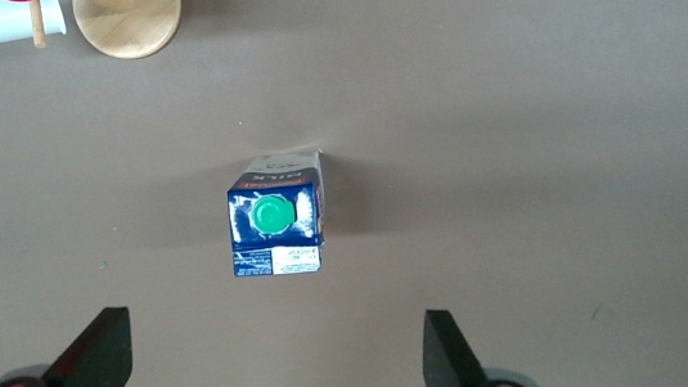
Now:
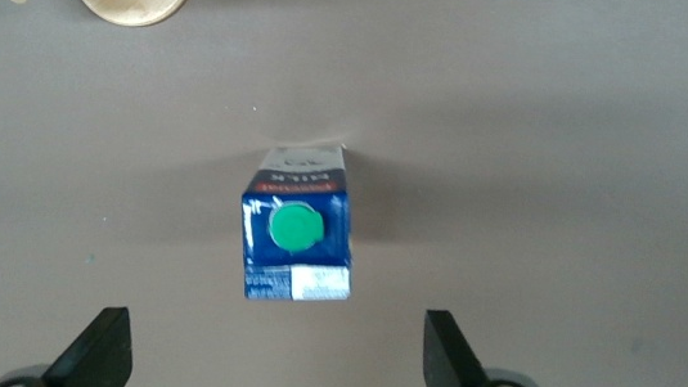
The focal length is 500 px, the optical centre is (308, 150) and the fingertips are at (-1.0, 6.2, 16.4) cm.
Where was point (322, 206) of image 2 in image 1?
[293, 196]
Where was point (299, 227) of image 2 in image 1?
[275, 215]
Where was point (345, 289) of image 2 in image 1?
[316, 263]
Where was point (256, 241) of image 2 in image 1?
[240, 228]
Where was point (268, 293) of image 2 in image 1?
[252, 271]
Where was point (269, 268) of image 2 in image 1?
[252, 250]
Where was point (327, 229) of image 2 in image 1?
[299, 215]
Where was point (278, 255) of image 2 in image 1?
[259, 239]
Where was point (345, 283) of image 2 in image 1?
[316, 258]
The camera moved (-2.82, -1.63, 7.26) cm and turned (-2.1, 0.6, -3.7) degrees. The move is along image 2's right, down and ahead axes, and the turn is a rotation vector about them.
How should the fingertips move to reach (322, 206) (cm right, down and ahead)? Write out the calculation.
In image 1: (293, 196)
Lens distortion: small
Without the rotation = (293, 196) rotated by (2.1, -0.6, 3.7) degrees = (285, 176)
Shift in x = 285 - 322 = -37 px
Pixels from centre = 285 - 308 = -23 px
Depth = (focal length · move right - pixels from centre · move ahead) / shift = (500 · (-2.82) - (-23) · 7.26) / (-37) = (-1410 - (-166.98)) / (-37) = -1243.02 / (-37) = 33.6 cm
Right of the camera = (x - centre x) · depth / focal length = (322 - 308) · 33.6 / 500 = 0.9 cm
Down from the camera = (y - centre y) · depth / focal length = (206 - 150) · 33.6 / 500 = 3.8 cm
Offset = (right, down, depth) - fingertips = (0.9, 3.8, 33.6) - (-1.0, 6.2, 16.4) = (1.9, -2.4, 17.2) cm
Between the fingers? no
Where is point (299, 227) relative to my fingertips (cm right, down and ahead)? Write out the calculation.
In image 1: (275, 215)
Lens distortion: small
Without the rotation = (275, 215) rotated by (2.1, -0.6, 3.7) degrees = (266, 194)
Shift in x = 266 - 299 = -33 px
Pixels from centre = 266 - 308 = -42 px
Depth = (focal length · move right - pixels from centre · move ahead) / shift = (500 · (-2.82) - (-42) · 7.26) / (-33) = (-1410 - (-304.92)) / (-33) = -1105.08 / (-33) = 33.5 cm
Right of the camera = (x - centre x) · depth / focal length = (299 - 308) · 33.5 / 500 = -0.6 cm
Down from the camera = (y - centre y) · depth / focal length = (227 - 150) · 33.5 / 500 = 5.2 cm
Offset = (right, down, depth) - fingertips = (-0.6, 5.2, 33.5) - (-1.0, 6.2, 16.4) = (0.4, -1.0, 17.1) cm
Between the fingers? no
